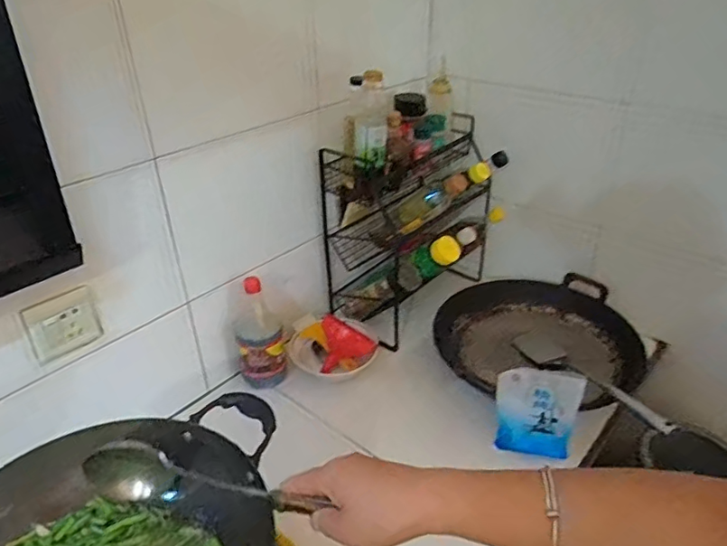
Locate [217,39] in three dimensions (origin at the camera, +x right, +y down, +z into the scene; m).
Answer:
(-0.252, -0.402, 0.944)

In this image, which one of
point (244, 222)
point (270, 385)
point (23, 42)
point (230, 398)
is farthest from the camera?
point (244, 222)

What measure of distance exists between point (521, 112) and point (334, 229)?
1.515 feet

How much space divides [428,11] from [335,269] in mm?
584

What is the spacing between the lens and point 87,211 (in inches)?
29.47

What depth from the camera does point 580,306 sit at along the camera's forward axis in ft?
3.749

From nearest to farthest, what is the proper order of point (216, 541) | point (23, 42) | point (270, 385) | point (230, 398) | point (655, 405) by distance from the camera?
point (23, 42) < point (216, 541) < point (230, 398) < point (270, 385) < point (655, 405)

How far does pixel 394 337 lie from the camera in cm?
111.5

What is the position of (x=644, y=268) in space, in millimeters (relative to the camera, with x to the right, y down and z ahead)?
(554, -8, 1084)

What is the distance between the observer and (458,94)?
1.313 m

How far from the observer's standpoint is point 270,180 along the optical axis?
1.083 m

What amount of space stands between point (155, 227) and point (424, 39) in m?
0.727

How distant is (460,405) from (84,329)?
2.330 feet

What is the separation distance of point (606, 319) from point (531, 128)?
41.4cm

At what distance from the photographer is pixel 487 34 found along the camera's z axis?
1.122 meters

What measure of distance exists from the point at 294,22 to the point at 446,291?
0.735 meters

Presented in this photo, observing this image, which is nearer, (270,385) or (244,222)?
(270,385)

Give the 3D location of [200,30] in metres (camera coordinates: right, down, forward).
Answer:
(-0.278, -0.413, 0.933)

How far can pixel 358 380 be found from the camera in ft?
3.429

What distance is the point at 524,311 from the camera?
1207mm

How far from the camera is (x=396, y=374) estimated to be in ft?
3.569

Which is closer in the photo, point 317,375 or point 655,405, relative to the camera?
point 317,375

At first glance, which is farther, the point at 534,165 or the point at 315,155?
the point at 534,165
